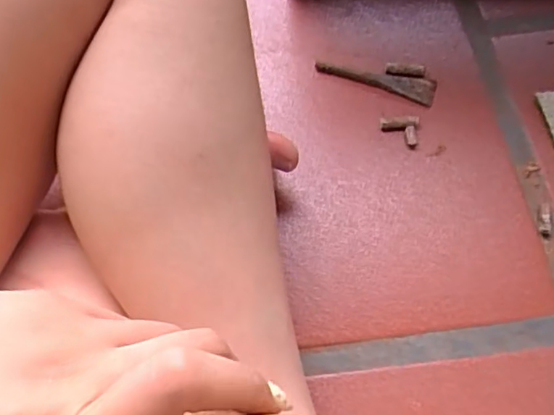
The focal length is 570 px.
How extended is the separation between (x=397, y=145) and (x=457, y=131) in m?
0.05

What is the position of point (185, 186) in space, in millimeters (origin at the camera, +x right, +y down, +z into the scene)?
(-46, -11, 284)

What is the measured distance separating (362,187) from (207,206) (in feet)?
0.57

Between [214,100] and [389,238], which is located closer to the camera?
[214,100]

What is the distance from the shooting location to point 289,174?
430mm

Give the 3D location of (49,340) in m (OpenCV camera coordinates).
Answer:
(-0.070, 0.041, 0.175)

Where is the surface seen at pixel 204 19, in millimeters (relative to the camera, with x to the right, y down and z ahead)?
(-37, -95, 288)

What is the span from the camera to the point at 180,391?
0.511ft

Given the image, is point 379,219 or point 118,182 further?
point 379,219

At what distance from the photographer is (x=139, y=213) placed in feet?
0.93

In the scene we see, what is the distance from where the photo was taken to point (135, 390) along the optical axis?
15.6cm

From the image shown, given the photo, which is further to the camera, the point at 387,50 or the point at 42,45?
the point at 387,50

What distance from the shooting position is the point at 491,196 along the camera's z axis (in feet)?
1.41

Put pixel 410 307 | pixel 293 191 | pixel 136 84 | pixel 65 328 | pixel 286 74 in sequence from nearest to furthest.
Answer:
1. pixel 65 328
2. pixel 136 84
3. pixel 410 307
4. pixel 293 191
5. pixel 286 74

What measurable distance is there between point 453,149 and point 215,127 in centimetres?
23.2

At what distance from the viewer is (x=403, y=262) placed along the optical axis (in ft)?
1.32

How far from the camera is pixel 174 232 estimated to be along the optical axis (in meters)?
0.28

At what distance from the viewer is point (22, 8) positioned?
0.28 metres

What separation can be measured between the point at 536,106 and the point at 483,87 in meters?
0.04

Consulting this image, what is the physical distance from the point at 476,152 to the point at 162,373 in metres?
0.36

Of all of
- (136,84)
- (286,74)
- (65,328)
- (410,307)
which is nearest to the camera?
(65,328)

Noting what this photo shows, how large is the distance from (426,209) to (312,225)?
0.09 m

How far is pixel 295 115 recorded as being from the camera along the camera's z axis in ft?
1.51
